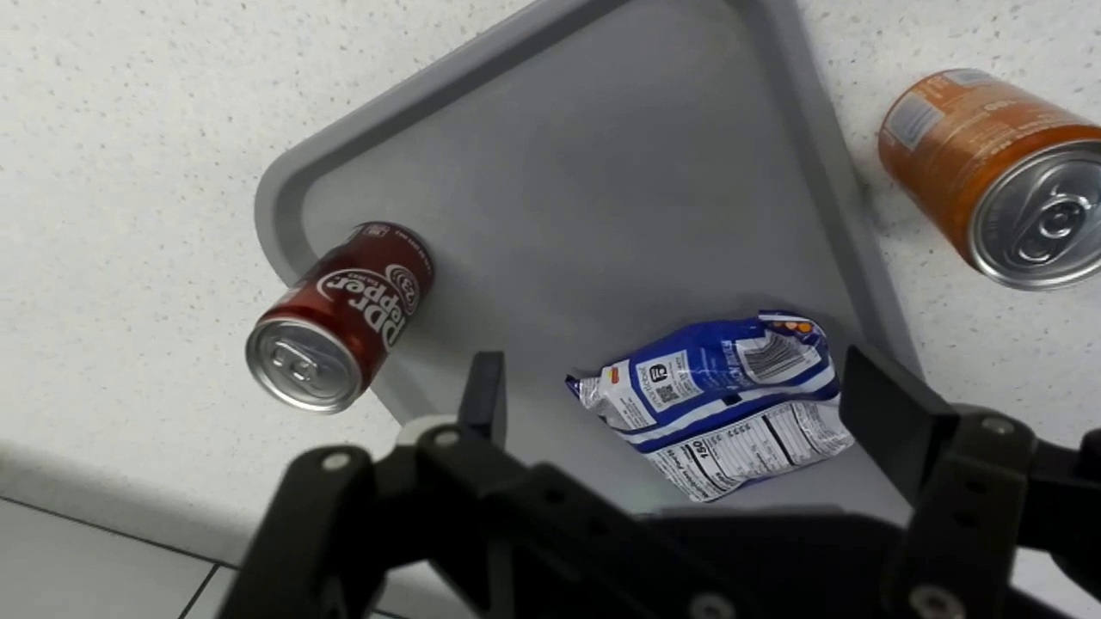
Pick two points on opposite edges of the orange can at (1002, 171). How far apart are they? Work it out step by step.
Real size: about 6.4 cm
Edges: (963, 256), (1038, 97)
Size in the image = sqrt((1038 - 963)^2 + (256 - 97)^2) = 176 px
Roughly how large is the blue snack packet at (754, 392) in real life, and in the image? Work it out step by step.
Real size: about 11.7 cm
Edges: (626, 439), (832, 364)
Size in the image = sqrt((832 - 626)^2 + (439 - 364)^2) = 219 px
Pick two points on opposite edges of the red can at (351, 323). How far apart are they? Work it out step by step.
Real size: about 5.4 cm
Edges: (305, 276), (385, 357)
Size in the image = sqrt((385 - 305)^2 + (357 - 276)^2) = 114 px
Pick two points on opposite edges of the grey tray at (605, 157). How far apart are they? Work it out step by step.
Real size: about 30.3 cm
Edges: (376, 392), (835, 119)
Size in the image = sqrt((835 - 376)^2 + (392 - 119)^2) = 534 px
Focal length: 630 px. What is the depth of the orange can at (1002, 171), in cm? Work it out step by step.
Distance from the camera = focal length * real size / size in the image = 630 * 6.4 / 176 = 22.9 cm
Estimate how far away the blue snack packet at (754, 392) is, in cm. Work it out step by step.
Distance from the camera = focal length * real size / size in the image = 630 * 11.7 / 219 = 33.7 cm
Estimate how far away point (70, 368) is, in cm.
44.7
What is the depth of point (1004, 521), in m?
0.09
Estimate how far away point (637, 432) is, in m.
0.36
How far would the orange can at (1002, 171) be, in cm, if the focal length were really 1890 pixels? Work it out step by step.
Distance from the camera = focal length * real size / size in the image = 1890 * 6.4 / 176 = 68.7 cm
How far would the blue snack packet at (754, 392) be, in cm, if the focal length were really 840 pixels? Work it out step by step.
Distance from the camera = focal length * real size / size in the image = 840 * 11.7 / 219 = 44.9 cm
